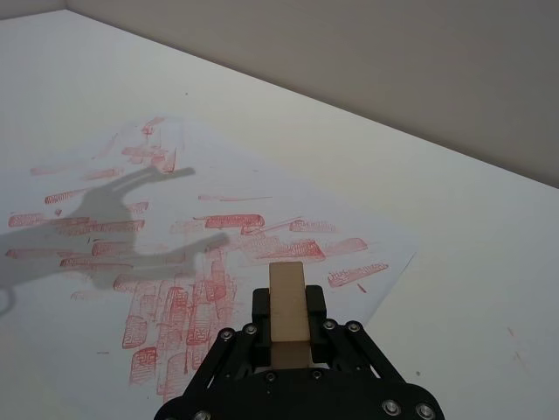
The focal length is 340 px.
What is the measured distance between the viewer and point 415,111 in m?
0.348

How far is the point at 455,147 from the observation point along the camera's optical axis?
13.42 inches

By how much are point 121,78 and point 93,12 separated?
0.935ft

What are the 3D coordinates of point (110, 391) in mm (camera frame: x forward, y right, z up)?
(162, -82, -87)

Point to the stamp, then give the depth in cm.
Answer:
(288, 302), 15.7 cm

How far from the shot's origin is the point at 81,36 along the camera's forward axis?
0.534 metres

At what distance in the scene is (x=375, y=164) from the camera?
0.308 m

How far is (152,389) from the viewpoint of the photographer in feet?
0.536

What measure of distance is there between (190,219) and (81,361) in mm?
110

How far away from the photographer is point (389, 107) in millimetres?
362

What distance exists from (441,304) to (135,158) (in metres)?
0.263

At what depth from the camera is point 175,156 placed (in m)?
0.304

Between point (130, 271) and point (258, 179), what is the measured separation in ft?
0.398

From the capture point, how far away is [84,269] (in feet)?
0.701

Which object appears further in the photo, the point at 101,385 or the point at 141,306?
the point at 141,306

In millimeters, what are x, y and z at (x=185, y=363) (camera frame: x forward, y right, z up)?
(173, -48, -78)

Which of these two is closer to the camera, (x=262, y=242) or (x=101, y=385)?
(x=101, y=385)

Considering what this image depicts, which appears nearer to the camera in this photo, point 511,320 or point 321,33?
point 511,320
